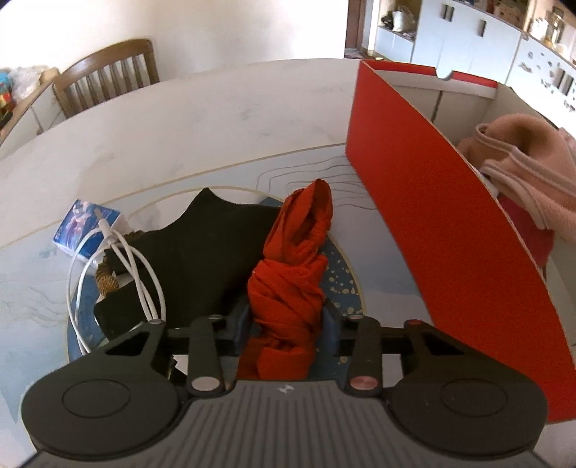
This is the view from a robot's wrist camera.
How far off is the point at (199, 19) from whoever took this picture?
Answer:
Estimated at 30.0in.
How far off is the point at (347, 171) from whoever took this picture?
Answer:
Estimated at 10.3in.
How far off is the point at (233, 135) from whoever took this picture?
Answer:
Estimated at 11.8in.
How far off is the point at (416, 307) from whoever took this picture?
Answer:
Estimated at 7.2in.
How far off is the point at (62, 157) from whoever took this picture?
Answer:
Estimated at 12.1in.
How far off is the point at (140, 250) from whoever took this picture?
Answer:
Estimated at 7.3in.
